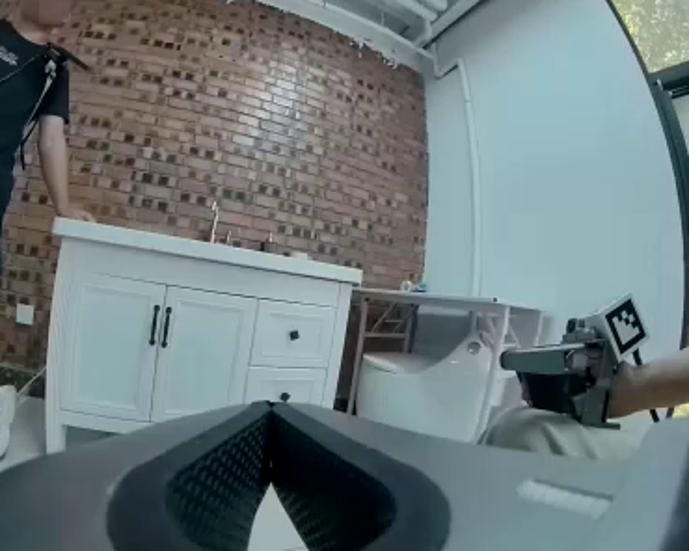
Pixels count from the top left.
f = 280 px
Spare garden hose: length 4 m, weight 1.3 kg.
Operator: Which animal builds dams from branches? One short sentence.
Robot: Beavers build dams from branches.
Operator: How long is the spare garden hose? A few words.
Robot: 4 m long
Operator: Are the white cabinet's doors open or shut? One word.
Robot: Shut
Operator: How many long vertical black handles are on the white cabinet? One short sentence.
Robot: There are two long vertical black handles.
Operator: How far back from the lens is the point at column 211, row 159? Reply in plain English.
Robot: 1.21 meters, roughly.
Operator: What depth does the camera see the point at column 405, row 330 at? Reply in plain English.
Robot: 1.76 meters.
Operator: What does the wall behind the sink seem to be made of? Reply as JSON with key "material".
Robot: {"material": "brick"}
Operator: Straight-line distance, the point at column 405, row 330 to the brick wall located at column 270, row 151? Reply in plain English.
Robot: Around 1.30 meters.
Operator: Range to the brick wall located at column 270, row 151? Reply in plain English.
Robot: It's roughly 1.38 meters from the lens.
